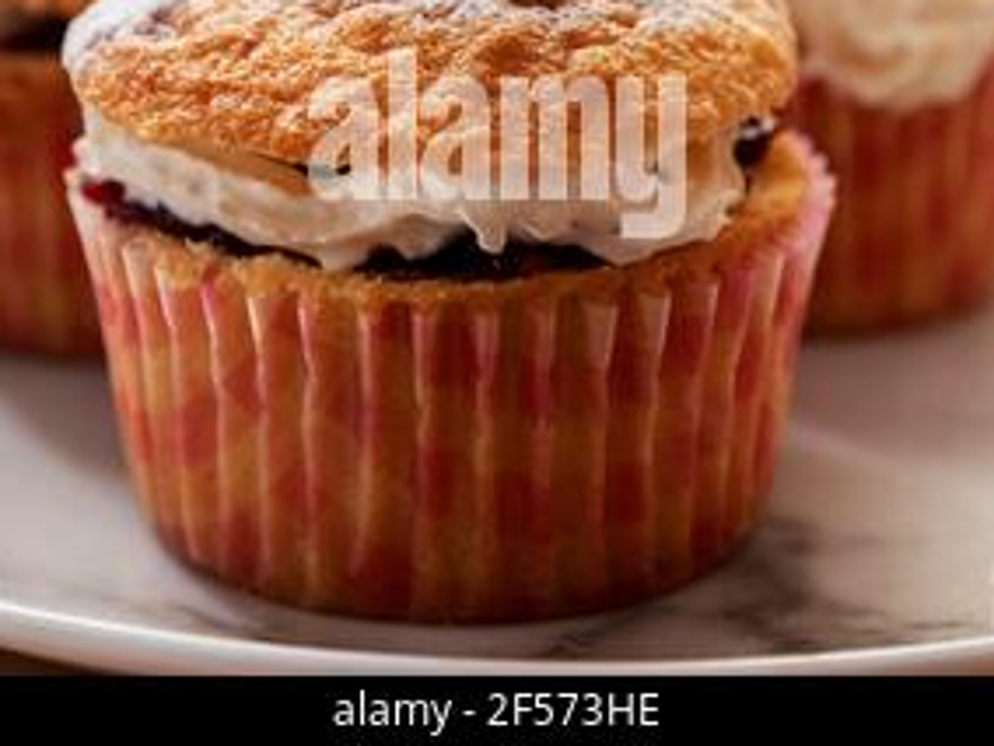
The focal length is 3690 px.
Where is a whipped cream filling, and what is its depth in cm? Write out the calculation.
Position in the image: (407, 218)
Endpoints: (78, 162), (722, 218)
Apparent size = √((722 - 78)² + (218 - 162)²) = 646 px
True size ≈ 5.8 cm
Depth = focal length · true size / apparent size = 3690 · 5.8 / 646 = 33.1 cm
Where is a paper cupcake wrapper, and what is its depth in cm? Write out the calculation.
Position in the image: (453, 429)
Endpoints: (124, 422), (775, 429)
Apparent size = √((775 - 124)² + (429 - 422)²) = 651 px
True size ≈ 6.0 cm
Depth = focal length · true size / apparent size = 3690 · 6.0 / 651 = 34.0 cm
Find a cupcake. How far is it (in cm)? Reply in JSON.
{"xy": [446, 232], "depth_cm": 32.7}
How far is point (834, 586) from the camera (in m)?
0.347
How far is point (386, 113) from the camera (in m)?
0.321
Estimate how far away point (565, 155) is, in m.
0.319
